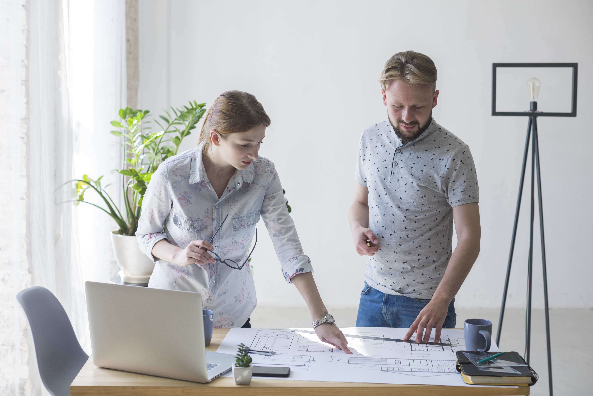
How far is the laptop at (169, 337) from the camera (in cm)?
116.3
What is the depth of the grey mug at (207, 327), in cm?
138.0
